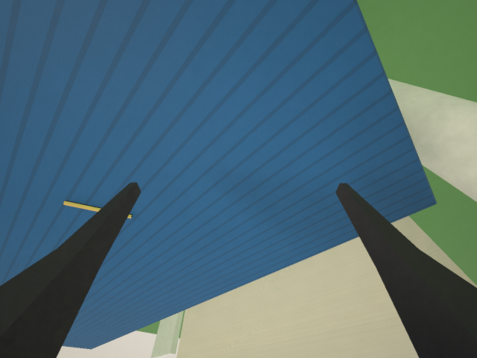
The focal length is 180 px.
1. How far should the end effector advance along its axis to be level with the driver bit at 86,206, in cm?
approx. 3.1 cm
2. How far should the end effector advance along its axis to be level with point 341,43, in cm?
approx. 3.8 cm
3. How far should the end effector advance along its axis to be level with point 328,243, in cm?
approx. 3.9 cm
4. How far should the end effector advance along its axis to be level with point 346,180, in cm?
approx. 3.9 cm
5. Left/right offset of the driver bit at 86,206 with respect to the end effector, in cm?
13.0 cm to the left
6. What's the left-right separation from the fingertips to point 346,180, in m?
0.087 m to the right
